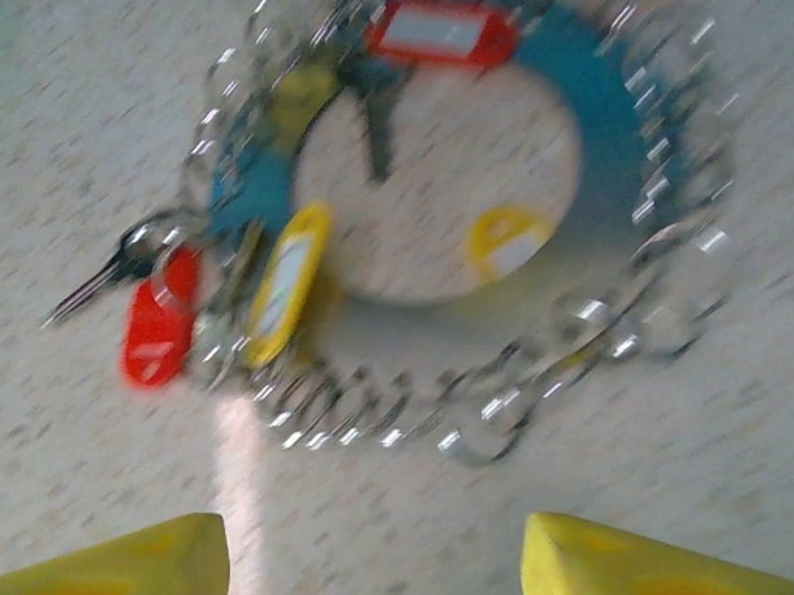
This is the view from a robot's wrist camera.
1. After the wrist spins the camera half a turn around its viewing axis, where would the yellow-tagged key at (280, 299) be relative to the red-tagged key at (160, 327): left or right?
left
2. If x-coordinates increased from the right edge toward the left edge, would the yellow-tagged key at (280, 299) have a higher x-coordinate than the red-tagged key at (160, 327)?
no
